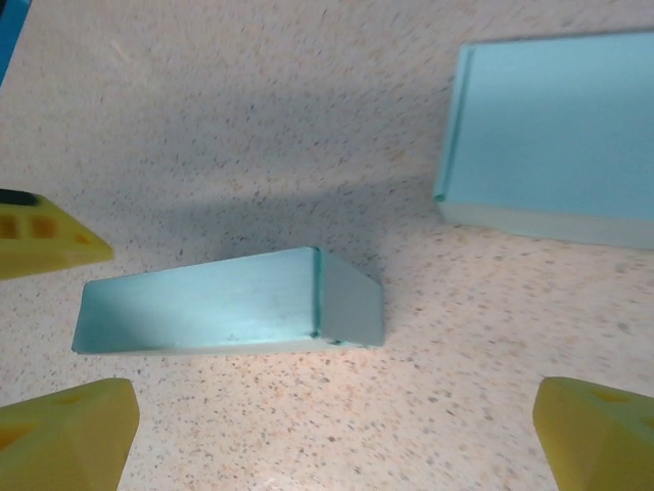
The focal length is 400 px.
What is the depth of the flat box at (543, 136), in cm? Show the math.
Physical size ≈ 11.3 cm
Opposite edges: (543, 38), (543, 237)
Size in pixels = 237 − 38 = 199 px
Depth = focal length × physical size ÷ size in pixels = 400 × 11.3 ÷ 199 = 22.7 cm
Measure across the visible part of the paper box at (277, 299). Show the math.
Physical size ≈ 18.0 cm
Opposite edges: (81, 307), (383, 295)
Size in pixels = √((383 − 81)² + (307 − 295)²) = 302 px
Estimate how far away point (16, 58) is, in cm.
54.1
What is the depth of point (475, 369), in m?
0.235
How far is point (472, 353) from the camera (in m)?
0.238
